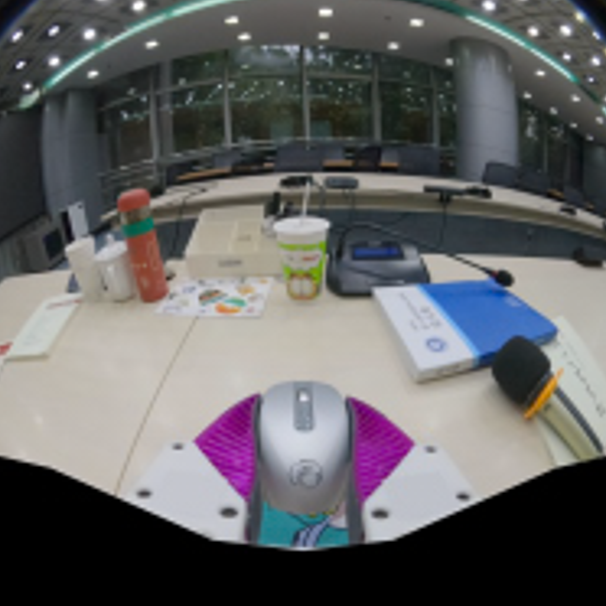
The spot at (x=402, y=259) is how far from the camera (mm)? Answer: The spot at (x=402, y=259) sits about 537 mm away.
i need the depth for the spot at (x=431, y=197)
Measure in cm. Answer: I'd estimate 146.2 cm.
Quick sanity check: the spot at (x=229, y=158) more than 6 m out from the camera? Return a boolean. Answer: False
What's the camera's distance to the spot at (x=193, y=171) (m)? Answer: It's 3.938 m away.
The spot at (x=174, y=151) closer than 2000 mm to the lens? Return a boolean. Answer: False
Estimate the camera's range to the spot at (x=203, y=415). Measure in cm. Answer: It's about 29.9 cm away.
